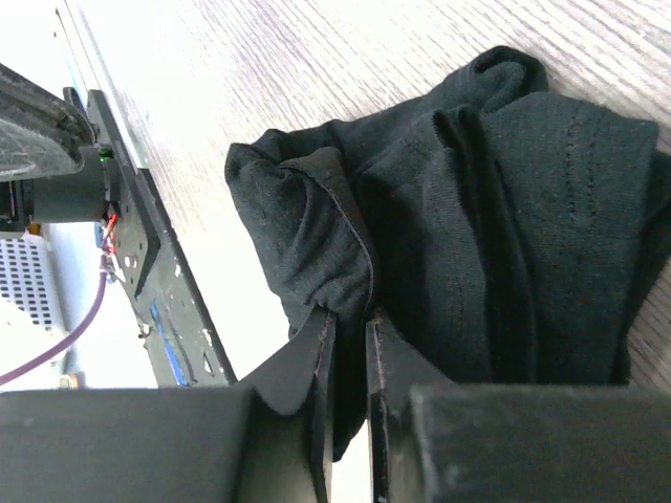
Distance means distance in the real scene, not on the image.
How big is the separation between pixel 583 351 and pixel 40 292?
0.698 meters

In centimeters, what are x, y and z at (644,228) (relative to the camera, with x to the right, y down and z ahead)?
(6.2, -0.5, 8.8)

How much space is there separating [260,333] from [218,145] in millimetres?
108

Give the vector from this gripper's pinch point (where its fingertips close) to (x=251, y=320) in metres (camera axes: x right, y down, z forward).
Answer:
(-0.049, 0.016, 0.093)

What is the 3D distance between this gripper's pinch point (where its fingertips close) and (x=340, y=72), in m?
0.091

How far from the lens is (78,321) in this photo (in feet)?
1.916

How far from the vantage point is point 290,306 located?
0.442 feet

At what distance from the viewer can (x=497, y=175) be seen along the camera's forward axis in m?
0.102

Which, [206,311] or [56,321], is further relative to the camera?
[56,321]

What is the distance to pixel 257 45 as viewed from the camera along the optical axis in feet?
0.717

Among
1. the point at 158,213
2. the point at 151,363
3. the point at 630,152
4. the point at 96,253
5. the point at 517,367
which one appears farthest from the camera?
the point at 96,253

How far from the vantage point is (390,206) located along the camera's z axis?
123 mm

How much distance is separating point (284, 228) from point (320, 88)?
0.085 meters

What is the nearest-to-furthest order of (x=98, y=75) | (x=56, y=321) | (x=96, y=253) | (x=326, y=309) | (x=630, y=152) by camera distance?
(x=630, y=152) → (x=326, y=309) → (x=98, y=75) → (x=96, y=253) → (x=56, y=321)

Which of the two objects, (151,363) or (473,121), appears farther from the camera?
(151,363)

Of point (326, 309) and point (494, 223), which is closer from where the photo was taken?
point (494, 223)

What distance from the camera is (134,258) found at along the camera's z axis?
0.358 meters

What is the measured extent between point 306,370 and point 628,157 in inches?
2.88

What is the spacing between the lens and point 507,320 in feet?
0.336

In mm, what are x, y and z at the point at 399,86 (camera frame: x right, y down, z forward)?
(22, -55, 150)

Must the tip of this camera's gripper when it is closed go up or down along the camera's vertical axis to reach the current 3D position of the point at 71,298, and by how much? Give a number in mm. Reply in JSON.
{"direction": "down", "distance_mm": 40}

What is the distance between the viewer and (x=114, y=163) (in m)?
0.373

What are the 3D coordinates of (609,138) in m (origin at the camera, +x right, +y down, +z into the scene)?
(0.052, -0.022, 0.084)

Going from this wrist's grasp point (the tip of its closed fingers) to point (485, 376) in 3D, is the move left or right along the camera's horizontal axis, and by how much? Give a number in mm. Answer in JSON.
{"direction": "right", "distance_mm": 29}

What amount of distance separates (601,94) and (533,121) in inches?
0.96

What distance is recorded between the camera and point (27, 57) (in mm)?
580

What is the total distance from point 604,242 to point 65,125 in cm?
14.1
